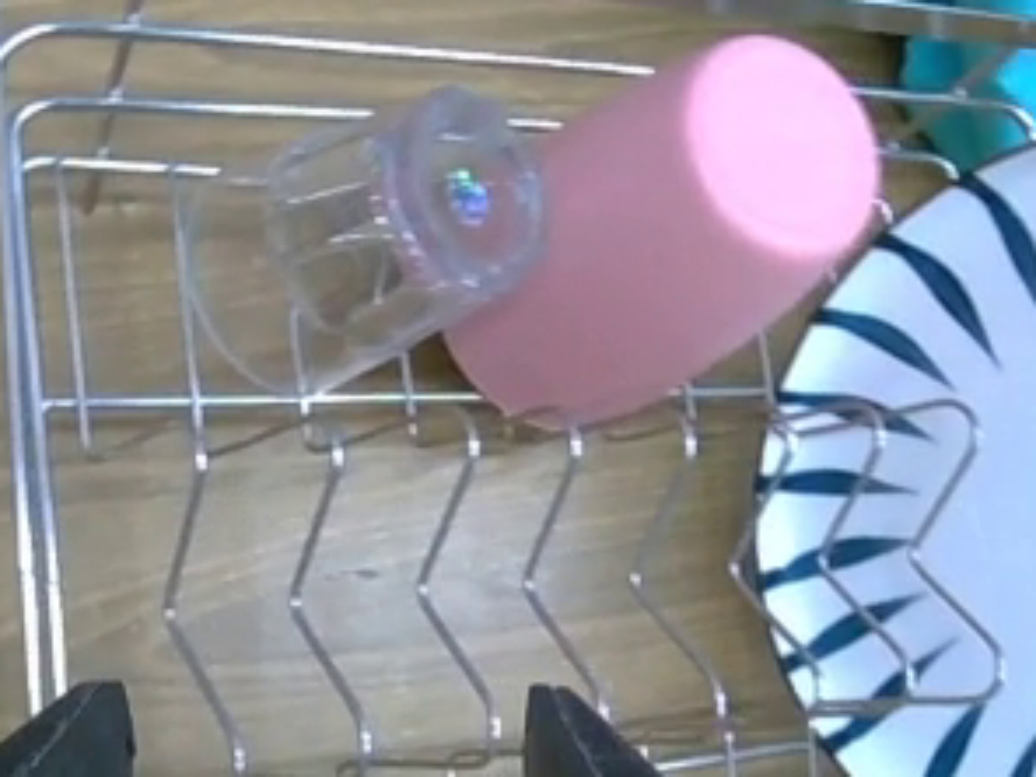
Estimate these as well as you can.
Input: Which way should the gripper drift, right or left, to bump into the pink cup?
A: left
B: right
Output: B
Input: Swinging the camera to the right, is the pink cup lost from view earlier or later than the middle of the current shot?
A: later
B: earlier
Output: A
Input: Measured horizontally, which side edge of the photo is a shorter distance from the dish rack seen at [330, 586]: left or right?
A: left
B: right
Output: A
